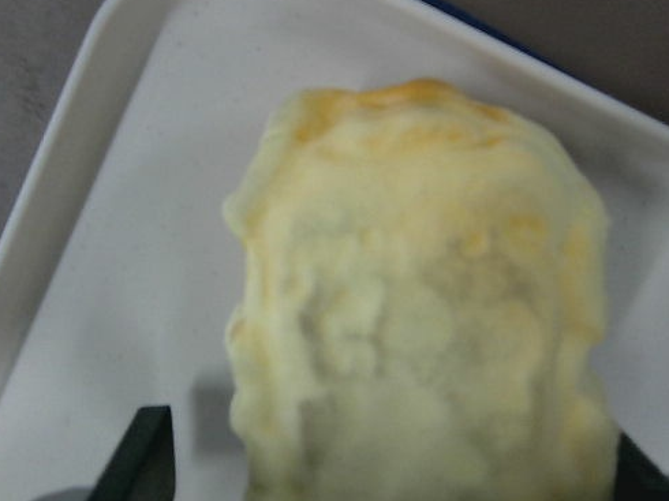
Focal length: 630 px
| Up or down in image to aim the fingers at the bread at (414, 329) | up |
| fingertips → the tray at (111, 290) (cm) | 6.9 |
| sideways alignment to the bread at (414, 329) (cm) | right: 0.4 |
